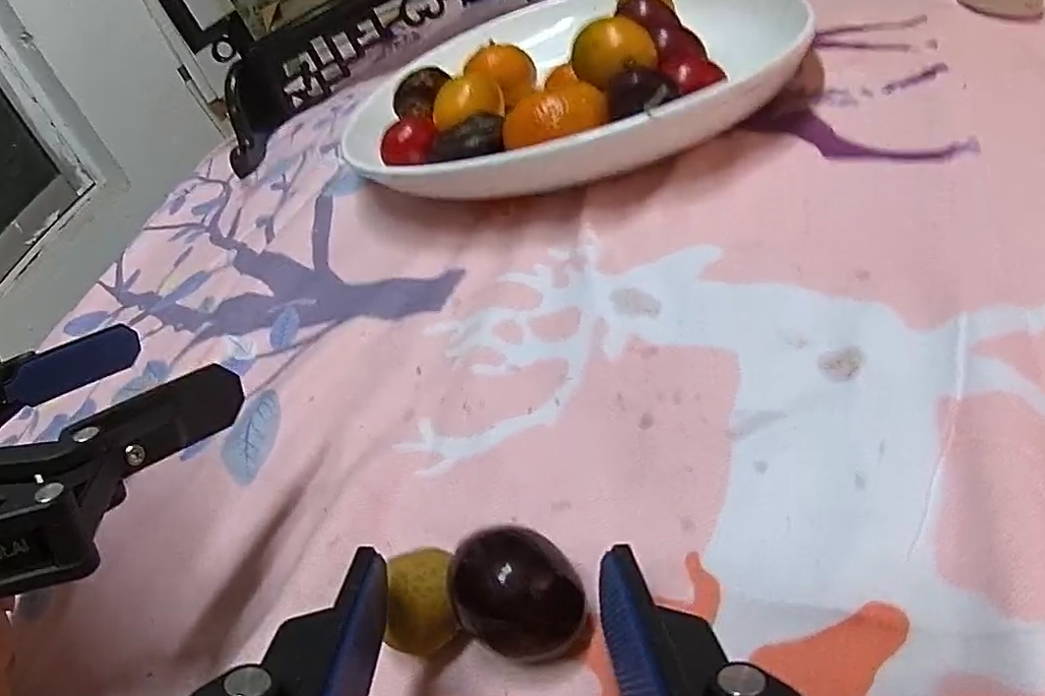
**open gripper how much for the dark purple fruit at <513, 587>?
(A) 0.01 m
(B) 0.03 m**
B

**Please identify which of the small orange fruit at <474, 92> and the dark purple fruit at <513, 587> is nearest the camera.
(A) the small orange fruit
(B) the dark purple fruit**
B

**how far away is the yellow fruit at <423, 624> from the camera in this shot
(A) 0.28 m
(B) 0.13 m**
B

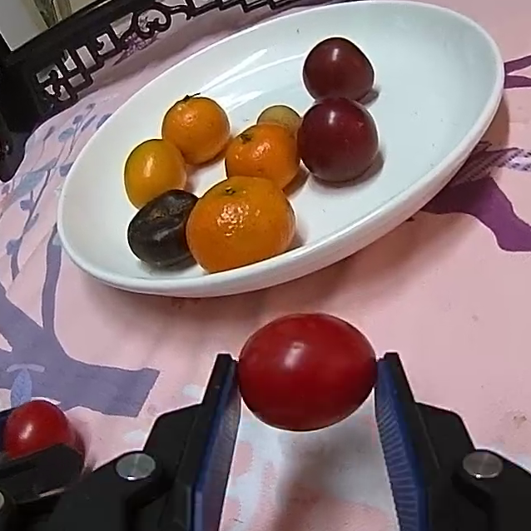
**open gripper how much for the red tomato at <305, 370>, in meters? Round it.**
0.03 m

**Please identify which of the white plate and the red tomato at <305, 370> is nearest the camera.
(A) the red tomato
(B) the white plate**
A

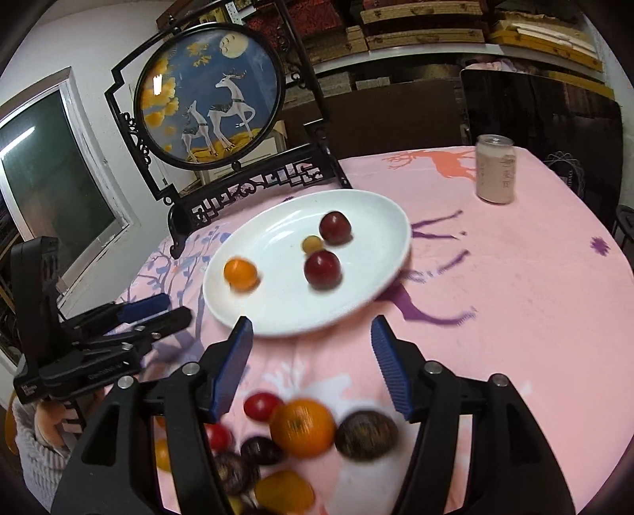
**open gripper how much for the brown round fruit at <335, 229>?
(A) 0.04 m
(B) 0.09 m
(C) 0.06 m
(D) 0.15 m**
A

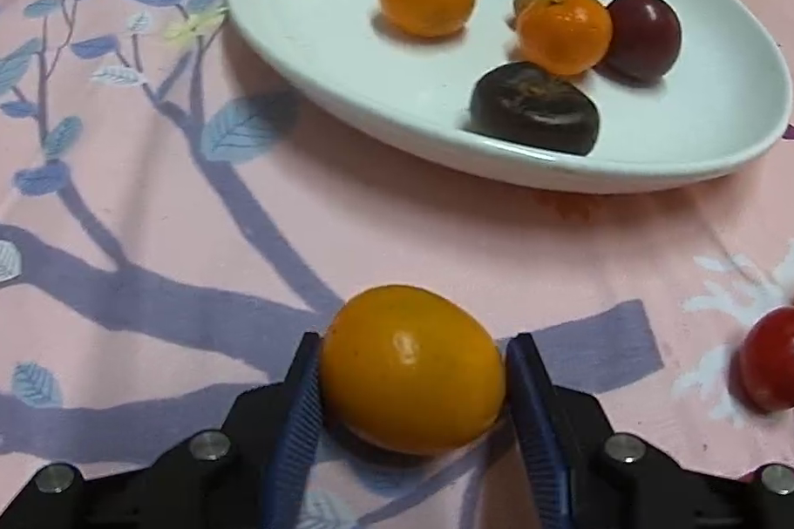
**open gripper how much for the orange fruit at <412, 377>, in meters? Round it.**
0.04 m

